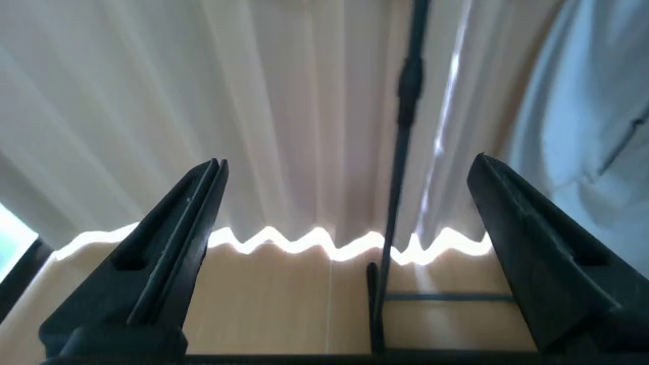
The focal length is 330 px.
Between point [248, 270] and point [108, 154], the object deeper in the scene is point [248, 270].
Weighing point [254, 235] against point [564, 48] for camera distance, the nearer is point [564, 48].
In this image, the depth of point [516, 21] is roughly fifty-eight centimetres.
For point [332, 279] versus point [105, 76], closer to the camera is point [105, 76].
